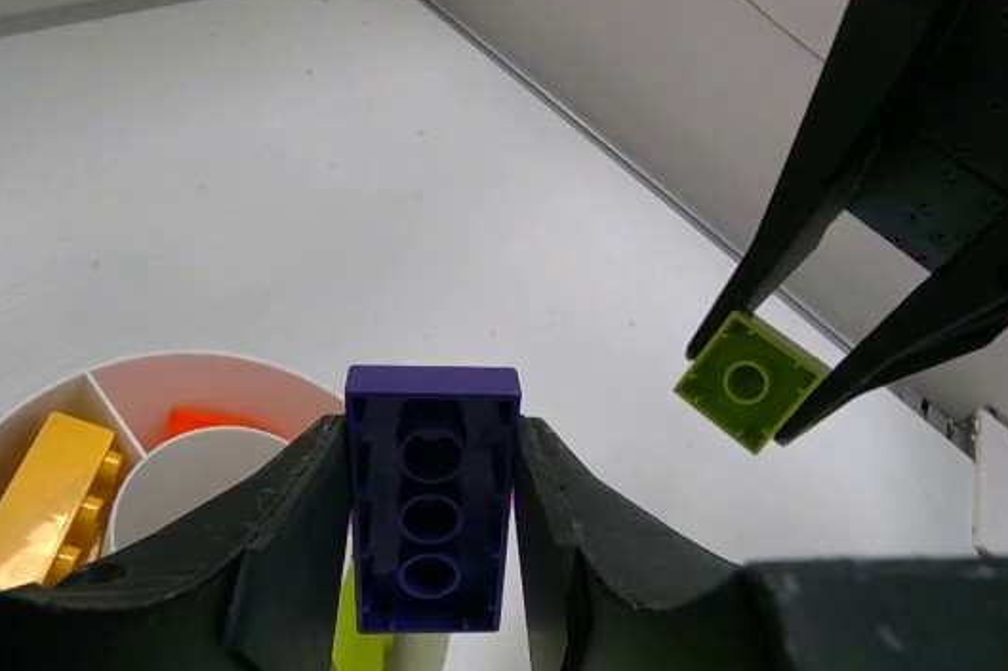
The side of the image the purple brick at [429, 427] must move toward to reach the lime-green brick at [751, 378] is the right.
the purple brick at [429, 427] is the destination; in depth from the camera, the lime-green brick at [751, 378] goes closer
